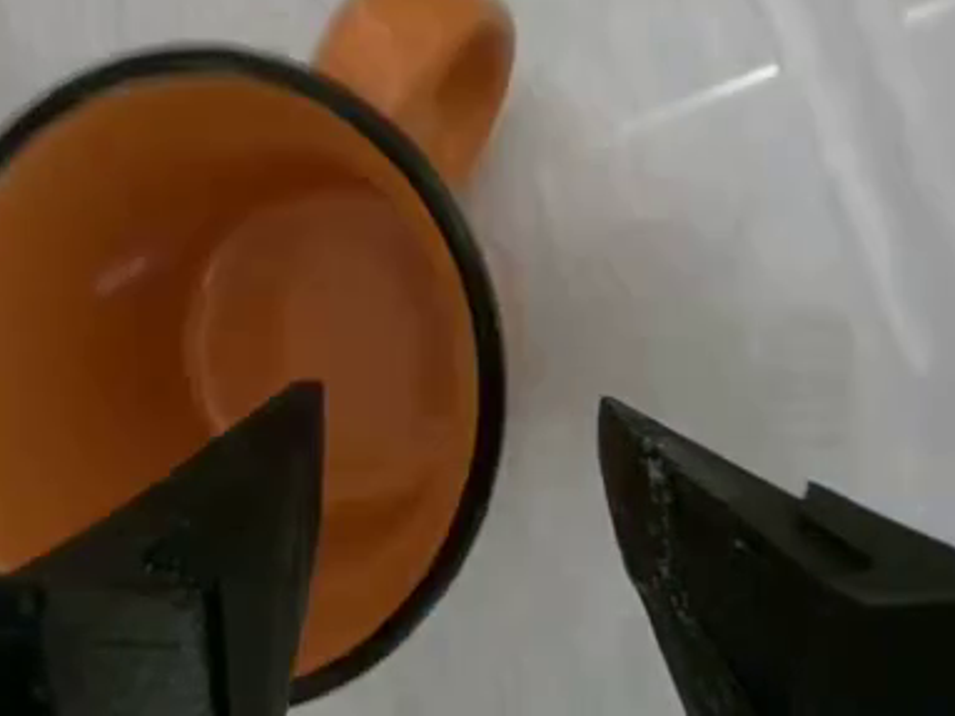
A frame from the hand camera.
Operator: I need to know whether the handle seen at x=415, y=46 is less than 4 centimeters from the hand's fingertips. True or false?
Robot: False
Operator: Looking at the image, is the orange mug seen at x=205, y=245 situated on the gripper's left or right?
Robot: Left
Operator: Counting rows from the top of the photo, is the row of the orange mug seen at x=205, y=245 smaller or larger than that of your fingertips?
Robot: Smaller
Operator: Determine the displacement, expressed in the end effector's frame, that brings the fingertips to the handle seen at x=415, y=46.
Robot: Left 0.1 inches / up 1.7 inches / forward 2.2 inches
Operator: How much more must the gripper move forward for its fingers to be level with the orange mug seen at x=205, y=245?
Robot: 4.1 inches
